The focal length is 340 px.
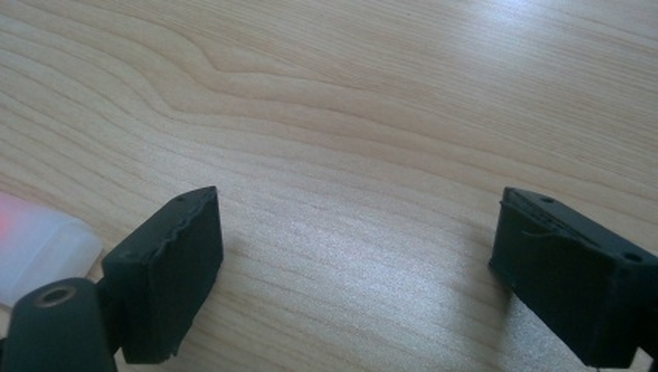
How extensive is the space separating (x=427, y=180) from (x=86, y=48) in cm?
15.4

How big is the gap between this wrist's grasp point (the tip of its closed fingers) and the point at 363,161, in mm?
16

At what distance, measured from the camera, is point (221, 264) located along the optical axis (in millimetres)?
101

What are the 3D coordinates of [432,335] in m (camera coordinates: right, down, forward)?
(0.028, 0.041, 0.092)

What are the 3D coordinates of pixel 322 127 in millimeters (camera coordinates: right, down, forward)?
(-2, -21, 125)

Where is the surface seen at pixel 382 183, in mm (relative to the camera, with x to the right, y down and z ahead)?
(18, -1, 114)

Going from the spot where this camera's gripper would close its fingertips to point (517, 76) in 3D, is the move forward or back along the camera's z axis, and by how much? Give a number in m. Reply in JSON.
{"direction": "forward", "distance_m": 0.024}

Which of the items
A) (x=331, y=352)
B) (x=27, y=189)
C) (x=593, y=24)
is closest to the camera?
(x=331, y=352)

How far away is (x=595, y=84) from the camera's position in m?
0.135

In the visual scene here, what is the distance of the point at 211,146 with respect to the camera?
0.121 m

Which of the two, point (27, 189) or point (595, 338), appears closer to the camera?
point (595, 338)

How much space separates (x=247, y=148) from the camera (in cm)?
12.0

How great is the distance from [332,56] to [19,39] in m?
0.139

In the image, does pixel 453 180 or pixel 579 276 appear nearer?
pixel 579 276

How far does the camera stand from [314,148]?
0.395ft

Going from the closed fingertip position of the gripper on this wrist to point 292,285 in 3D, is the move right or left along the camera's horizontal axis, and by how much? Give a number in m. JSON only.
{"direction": "left", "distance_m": 0.019}

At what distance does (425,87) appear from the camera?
5.28 inches

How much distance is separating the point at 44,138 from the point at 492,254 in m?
0.159

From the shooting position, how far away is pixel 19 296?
0.084 m

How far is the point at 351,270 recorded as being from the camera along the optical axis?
0.100m

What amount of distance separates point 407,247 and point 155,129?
9.9 cm

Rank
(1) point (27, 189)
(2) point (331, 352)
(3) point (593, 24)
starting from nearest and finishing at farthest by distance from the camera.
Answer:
(2) point (331, 352) < (1) point (27, 189) < (3) point (593, 24)

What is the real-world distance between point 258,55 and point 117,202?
0.080 metres

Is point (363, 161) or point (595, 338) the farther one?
point (363, 161)

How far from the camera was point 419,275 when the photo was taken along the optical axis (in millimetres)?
100

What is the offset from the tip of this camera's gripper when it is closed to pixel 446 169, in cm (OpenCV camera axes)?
(3.2, -1.2, 0.4)

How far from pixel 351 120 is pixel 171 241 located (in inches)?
3.21
